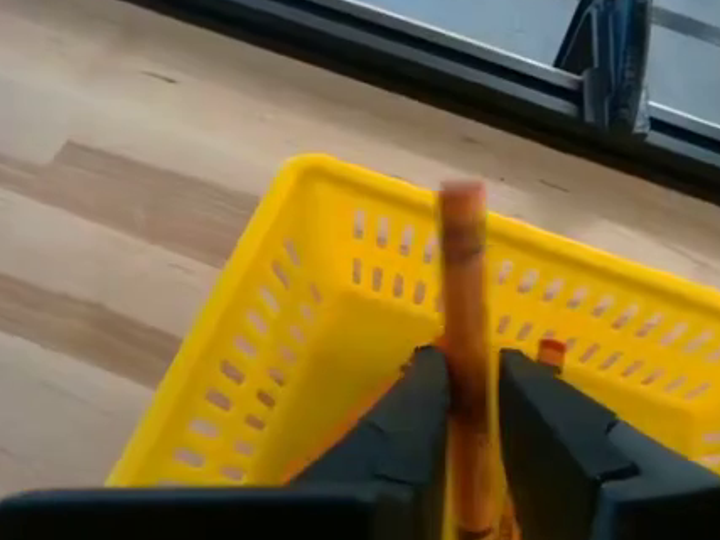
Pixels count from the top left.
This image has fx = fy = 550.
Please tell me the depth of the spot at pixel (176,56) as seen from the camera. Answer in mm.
234 millimetres.
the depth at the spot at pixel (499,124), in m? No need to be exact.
0.22 metres.
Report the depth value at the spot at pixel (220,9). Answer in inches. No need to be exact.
9 inches.
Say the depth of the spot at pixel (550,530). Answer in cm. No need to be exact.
7 centimetres.
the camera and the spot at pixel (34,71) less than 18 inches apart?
Yes.
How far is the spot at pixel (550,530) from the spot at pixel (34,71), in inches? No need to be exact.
10 inches.
